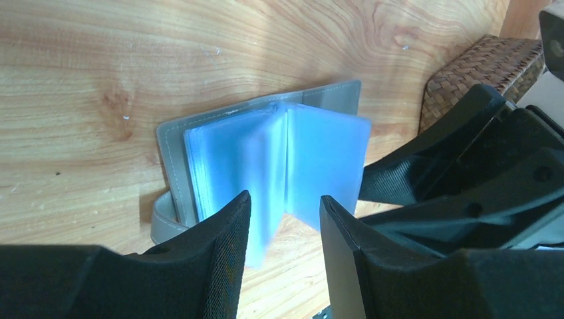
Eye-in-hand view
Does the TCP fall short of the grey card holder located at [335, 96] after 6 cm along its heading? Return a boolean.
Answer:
true
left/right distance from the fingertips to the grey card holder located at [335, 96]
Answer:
4 cm to the right
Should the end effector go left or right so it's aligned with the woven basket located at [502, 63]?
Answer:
right
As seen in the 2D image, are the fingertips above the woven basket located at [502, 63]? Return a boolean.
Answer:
false
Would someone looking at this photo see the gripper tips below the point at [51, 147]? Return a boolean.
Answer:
true
